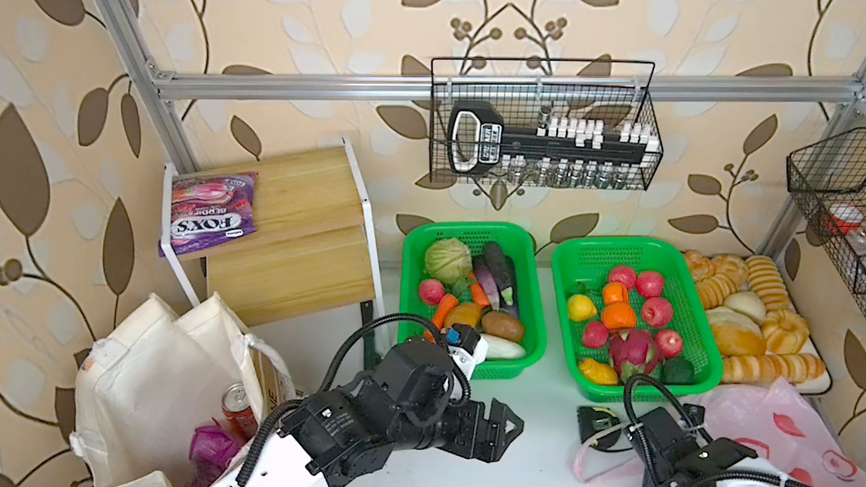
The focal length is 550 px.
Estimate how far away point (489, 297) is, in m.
1.106
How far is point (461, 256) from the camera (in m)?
1.127
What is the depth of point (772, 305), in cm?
110.0
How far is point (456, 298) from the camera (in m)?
1.126
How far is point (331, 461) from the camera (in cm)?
47.1
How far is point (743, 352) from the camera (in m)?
1.039
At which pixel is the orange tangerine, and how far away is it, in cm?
(619, 315), 106.2 cm
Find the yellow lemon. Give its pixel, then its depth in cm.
(580, 308), 109.1 cm
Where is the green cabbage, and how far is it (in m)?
(449, 258), 1.117 m
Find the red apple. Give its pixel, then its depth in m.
(658, 313), 1.068 m
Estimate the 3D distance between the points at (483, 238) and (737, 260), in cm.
54.1
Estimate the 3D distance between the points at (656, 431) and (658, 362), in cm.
31.6
